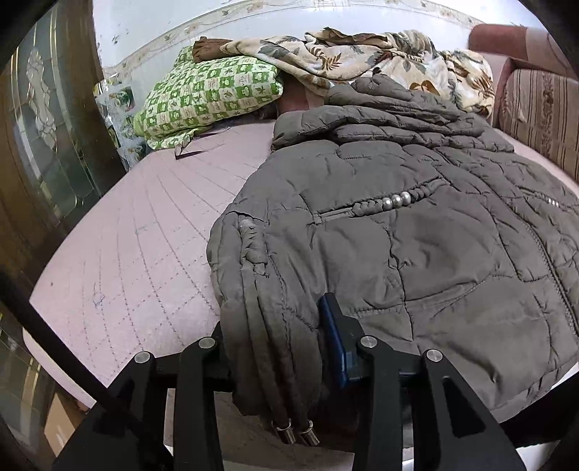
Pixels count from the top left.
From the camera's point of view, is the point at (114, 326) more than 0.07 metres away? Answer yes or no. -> Yes
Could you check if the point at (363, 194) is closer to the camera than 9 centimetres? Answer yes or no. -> No
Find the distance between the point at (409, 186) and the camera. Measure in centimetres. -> 17.3 centimetres or so.
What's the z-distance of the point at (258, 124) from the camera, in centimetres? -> 61.2 centimetres.
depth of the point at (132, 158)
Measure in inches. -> That's 31.3 inches.
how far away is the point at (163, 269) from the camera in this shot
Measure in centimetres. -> Approximately 19.1 centimetres.
